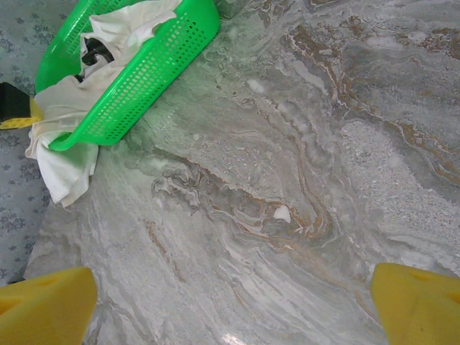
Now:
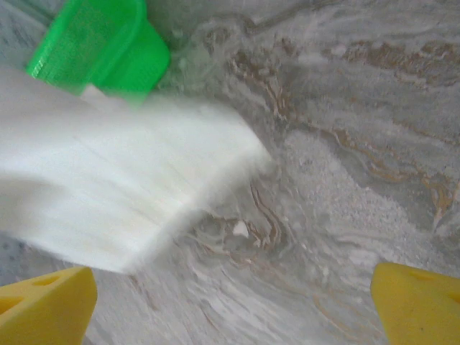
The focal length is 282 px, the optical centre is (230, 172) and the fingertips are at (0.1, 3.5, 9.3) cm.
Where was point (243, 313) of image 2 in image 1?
[276, 297]
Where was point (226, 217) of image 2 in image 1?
[268, 199]
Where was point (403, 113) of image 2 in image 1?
out of view
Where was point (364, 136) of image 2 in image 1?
[434, 134]
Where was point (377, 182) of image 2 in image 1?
[443, 184]
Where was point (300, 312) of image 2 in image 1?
[339, 304]
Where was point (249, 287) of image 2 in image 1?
[286, 273]
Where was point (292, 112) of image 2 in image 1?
[354, 99]
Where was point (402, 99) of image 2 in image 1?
out of view
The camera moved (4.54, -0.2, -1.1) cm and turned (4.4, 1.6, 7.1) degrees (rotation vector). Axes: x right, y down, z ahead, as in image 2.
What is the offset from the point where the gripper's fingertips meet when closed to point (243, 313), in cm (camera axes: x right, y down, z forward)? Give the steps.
Same point in image 1: (276, 297)
Lens distortion: small
Corrected for the turn = (276, 297) rotated by (-4.4, -1.6, -7.1) degrees = (286, 317)
Shift in x = 286 - 243 = 43 px
Pixels from centre = 286 - 230 = 56 px
Depth = (focal length × move right - pixels from centre × move ahead) / shift = (282 × 4.54 - 56 × (-1.1)) / 43 = (1280.28 - (-61.6)) / 43 = 1341.88 / 43 = 31.2 cm
Right of the camera = (x - centre x) × depth / focal length = (243 - 230) × 31.2 / 282 = 1.4 cm
Down from the camera = (y - centre y) × depth / focal length = (313 - 172) × 31.2 / 282 = 15.6 cm
From the fingertips = (right, down, depth) - fingertips = (1.4, 15.6, 31.2) - (0.1, 3.5, 9.3) = (1.3, 12.1, 21.9) cm
Between the fingers? no
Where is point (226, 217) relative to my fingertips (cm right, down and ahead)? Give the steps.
Same point in image 1: (268, 199)
Lens distortion: small
Corrected for the turn = (268, 199) rotated by (-4.4, -1.6, -7.1) degrees = (265, 216)
Shift in x = 265 - 226 = 39 px
Pixels from centre = 265 - 230 = 35 px
Depth = (focal length × move right - pixels from centre × move ahead) / shift = (282 × 4.54 - 35 × (-1.1)) / 39 = (1280.28 - (-38.5)) / 39 = 1318.78 / 39 = 33.8 cm
Right of the camera = (x - centre x) × depth / focal length = (226 - 230) × 33.8 / 282 = -0.5 cm
Down from the camera = (y - centre y) × depth / focal length = (217 - 172) × 33.8 / 282 = 5.4 cm
From the fingertips = (right, down, depth) - fingertips = (-0.5, 5.4, 33.8) - (0.1, 3.5, 9.3) = (-0.6, 1.9, 24.5) cm
Between the fingers? no
